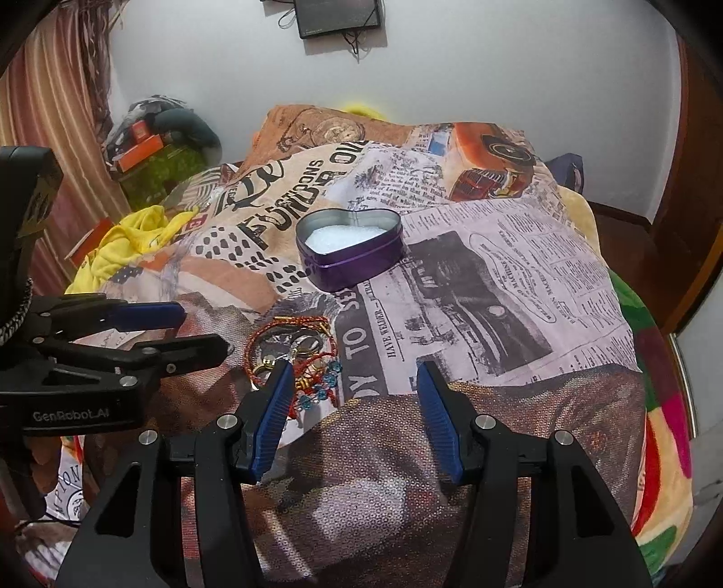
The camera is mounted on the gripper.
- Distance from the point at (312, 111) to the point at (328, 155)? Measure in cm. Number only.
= 34.4
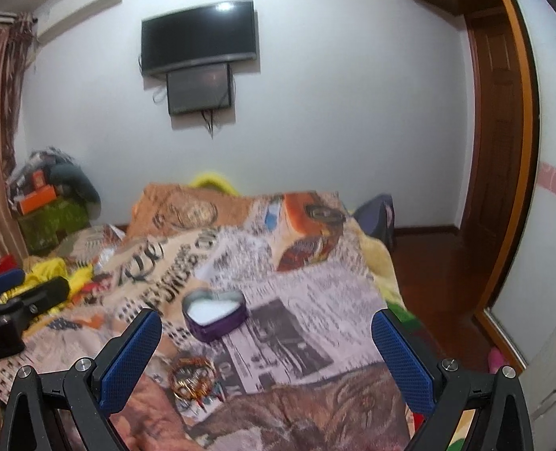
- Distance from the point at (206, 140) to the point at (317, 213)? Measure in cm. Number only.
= 98.6
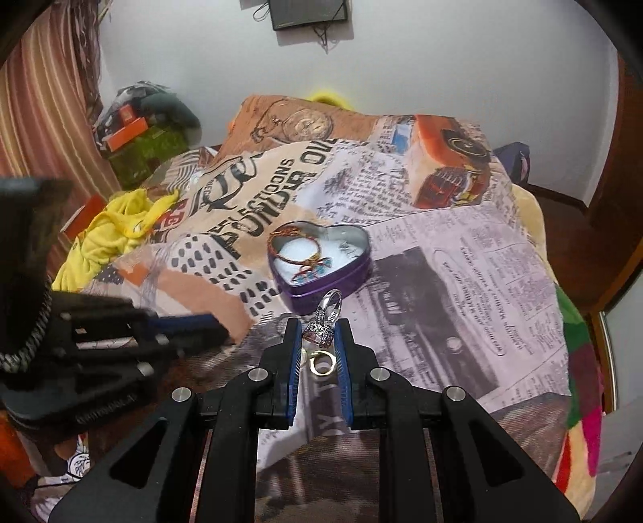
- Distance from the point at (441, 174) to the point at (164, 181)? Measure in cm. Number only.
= 108.6
